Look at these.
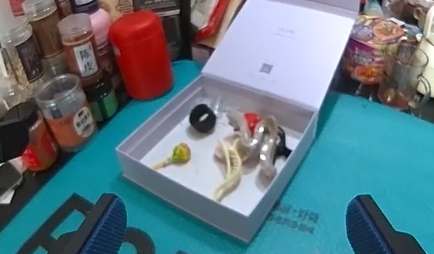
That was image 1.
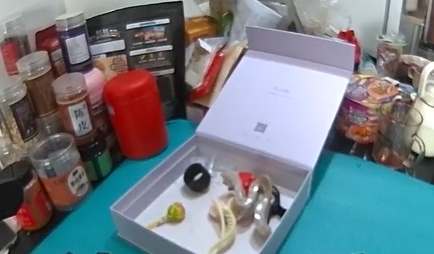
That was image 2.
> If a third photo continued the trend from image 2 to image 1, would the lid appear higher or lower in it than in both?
higher
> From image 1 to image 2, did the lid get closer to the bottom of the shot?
yes
